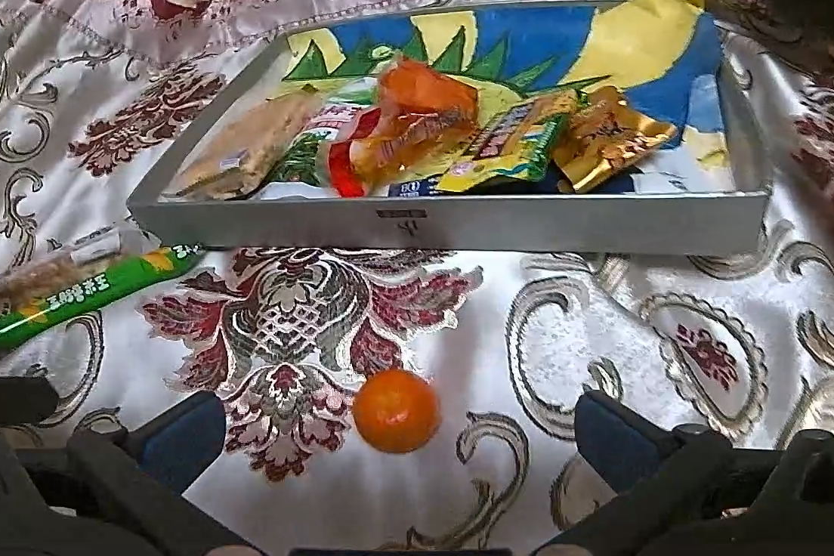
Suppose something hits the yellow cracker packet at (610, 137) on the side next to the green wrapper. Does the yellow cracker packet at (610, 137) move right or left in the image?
right

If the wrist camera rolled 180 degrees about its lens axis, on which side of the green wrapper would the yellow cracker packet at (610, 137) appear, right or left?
left

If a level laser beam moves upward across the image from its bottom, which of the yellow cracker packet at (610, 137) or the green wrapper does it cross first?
the green wrapper

